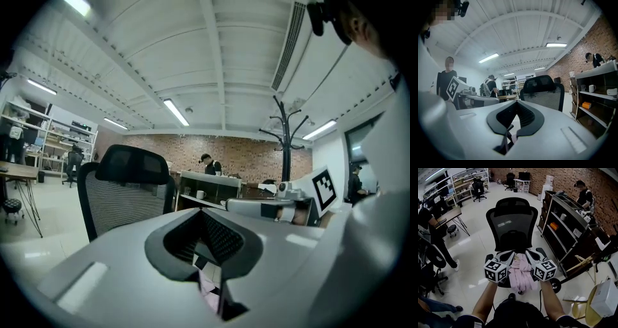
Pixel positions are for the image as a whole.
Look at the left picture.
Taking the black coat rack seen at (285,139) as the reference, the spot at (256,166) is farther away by 2.30 meters.
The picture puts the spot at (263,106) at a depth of 1.99 meters.
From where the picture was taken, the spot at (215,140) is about 3.26 meters away.
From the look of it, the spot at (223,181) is 0.93 meters from the camera.
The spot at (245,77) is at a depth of 1.36 meters.
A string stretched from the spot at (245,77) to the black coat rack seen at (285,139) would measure 1.64 meters.
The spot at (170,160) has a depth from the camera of 3.56 meters.
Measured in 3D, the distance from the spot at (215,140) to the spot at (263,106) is 1.78 meters.
